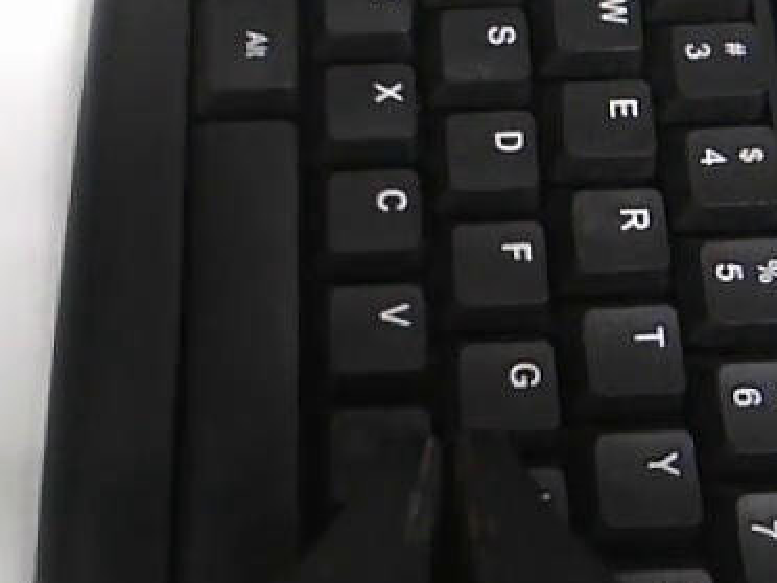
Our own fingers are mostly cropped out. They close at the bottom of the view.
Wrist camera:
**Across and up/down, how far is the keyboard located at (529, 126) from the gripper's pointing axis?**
15 mm to the right, then 38 mm up

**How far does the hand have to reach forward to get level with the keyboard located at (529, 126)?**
62 mm

